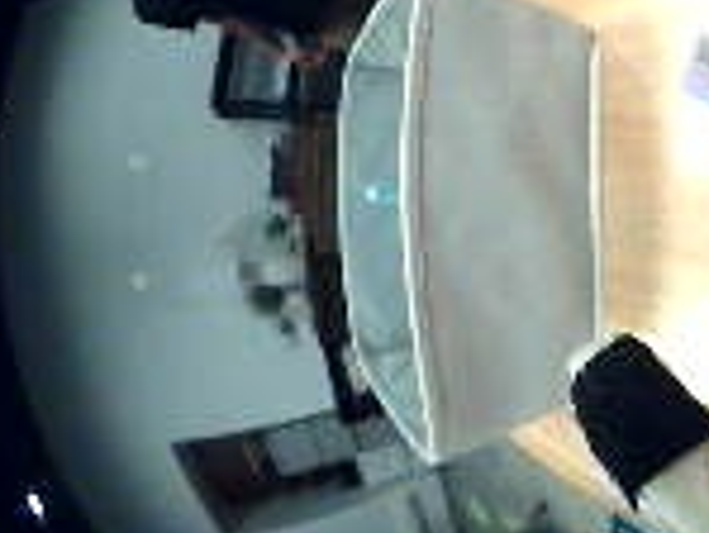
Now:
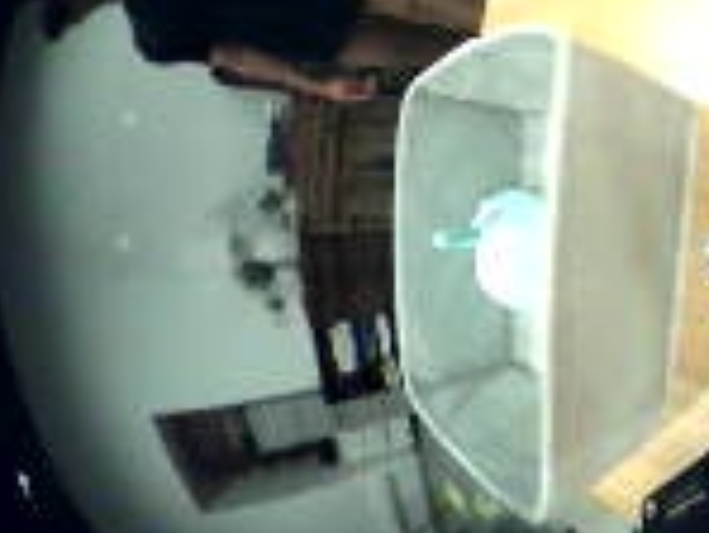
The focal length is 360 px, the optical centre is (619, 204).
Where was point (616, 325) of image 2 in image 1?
[508, 243]
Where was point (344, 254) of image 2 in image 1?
hidden
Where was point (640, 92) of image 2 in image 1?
[521, 10]
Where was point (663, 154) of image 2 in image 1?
[560, 73]
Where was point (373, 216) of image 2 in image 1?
hidden
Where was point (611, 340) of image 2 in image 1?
[503, 258]
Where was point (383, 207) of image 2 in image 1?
hidden
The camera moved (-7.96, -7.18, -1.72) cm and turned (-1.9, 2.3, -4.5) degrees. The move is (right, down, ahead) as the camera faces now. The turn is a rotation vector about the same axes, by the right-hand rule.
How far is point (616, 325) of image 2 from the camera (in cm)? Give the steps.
In image 1: (508, 243)
Lens distortion: small
Without the rotation = (508, 243) rotated by (1.9, -2.3, 4.5) degrees = (490, 222)
Disparity in x = 490 - 616 = -126 px
Pixels from centre = 490 - 619 = -129 px
Depth = (focal length × move right - pixels from centre × move ahead) / disparity = (360 × (-7.96) - (-129) × (-1.72)) / (-126) = (-2865.6 - 221.88) / (-126) = -3087.48 / (-126) = 24.5 cm
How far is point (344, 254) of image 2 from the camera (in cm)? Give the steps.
In image 1: hidden, so can't triangulate
Depth ≈ 173.5 cm
